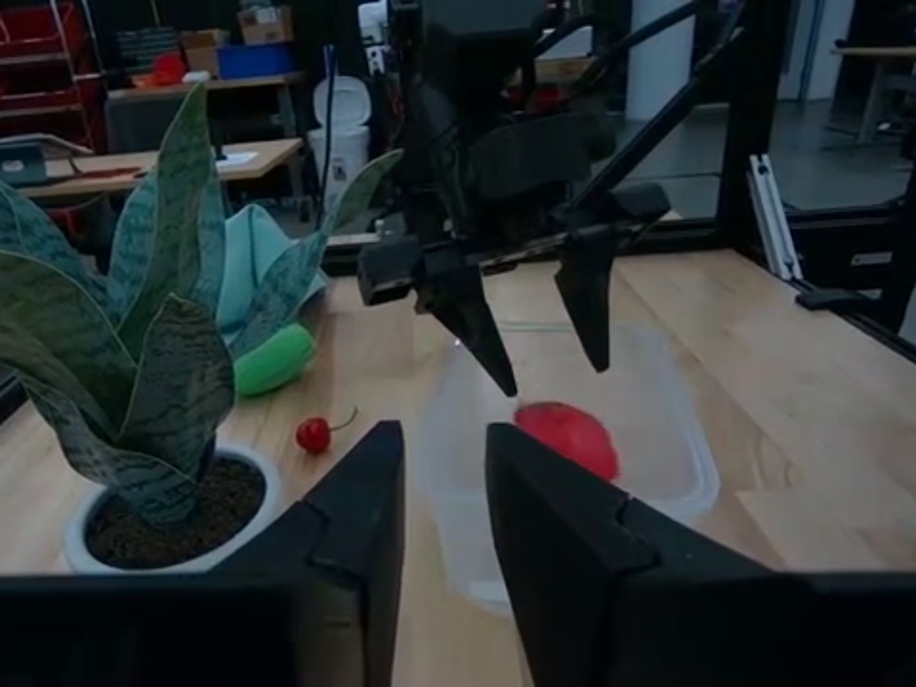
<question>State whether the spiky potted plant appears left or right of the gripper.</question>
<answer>left</answer>
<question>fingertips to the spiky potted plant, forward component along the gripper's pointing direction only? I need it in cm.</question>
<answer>9.4</answer>
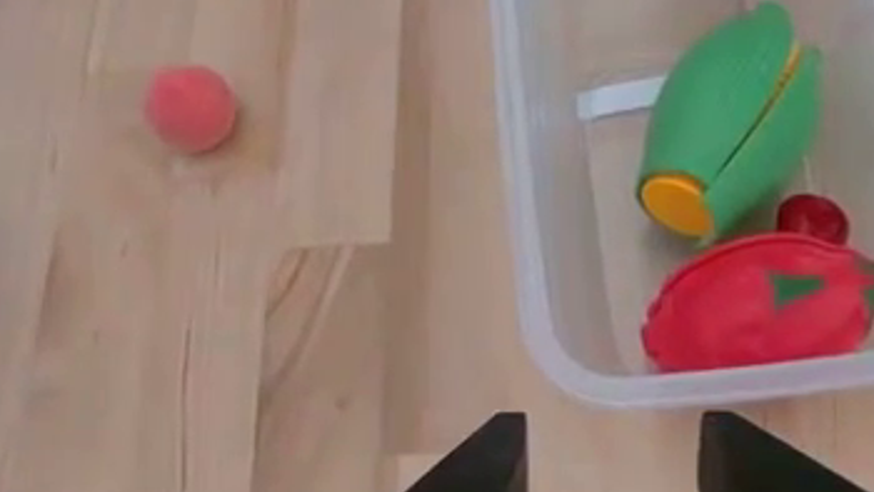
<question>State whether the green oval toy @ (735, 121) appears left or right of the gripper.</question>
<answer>right</answer>
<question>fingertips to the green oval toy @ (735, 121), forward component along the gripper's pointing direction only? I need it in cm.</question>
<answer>15.6</answer>
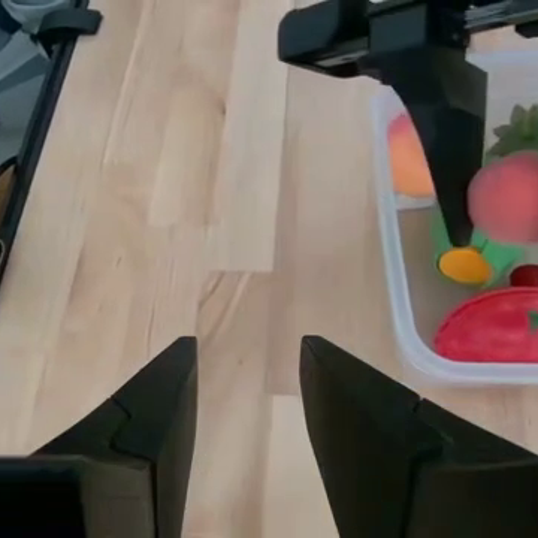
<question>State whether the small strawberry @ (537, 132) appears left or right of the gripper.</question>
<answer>right</answer>
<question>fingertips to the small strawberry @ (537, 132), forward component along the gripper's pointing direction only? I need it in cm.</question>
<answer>17.4</answer>
